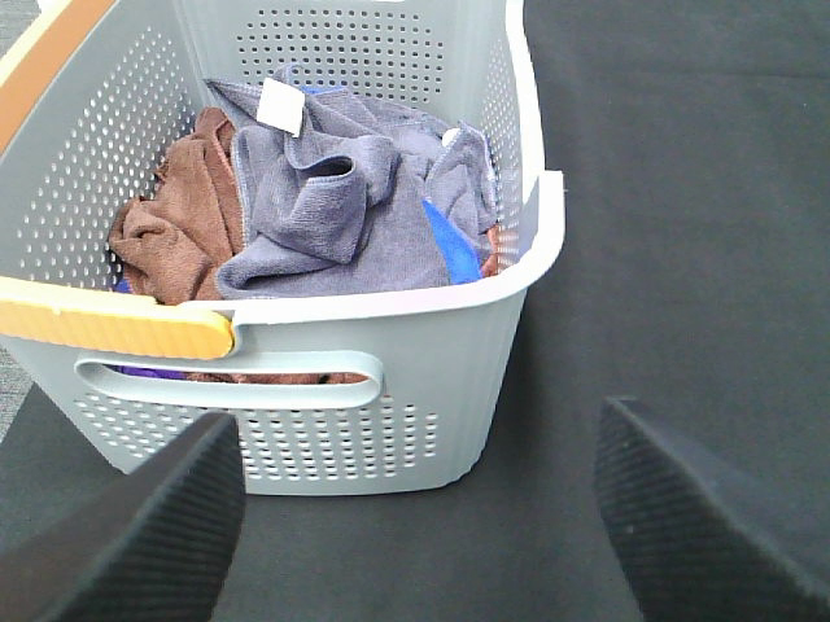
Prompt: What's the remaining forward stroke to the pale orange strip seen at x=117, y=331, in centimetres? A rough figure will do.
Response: 10 centimetres

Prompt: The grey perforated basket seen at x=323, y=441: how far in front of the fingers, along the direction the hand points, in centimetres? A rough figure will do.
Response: 16 centimetres

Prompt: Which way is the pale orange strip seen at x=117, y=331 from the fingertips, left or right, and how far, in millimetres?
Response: Left: 100 millimetres

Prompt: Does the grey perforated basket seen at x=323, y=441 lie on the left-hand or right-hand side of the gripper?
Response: Left

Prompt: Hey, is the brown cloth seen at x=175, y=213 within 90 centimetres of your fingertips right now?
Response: Yes

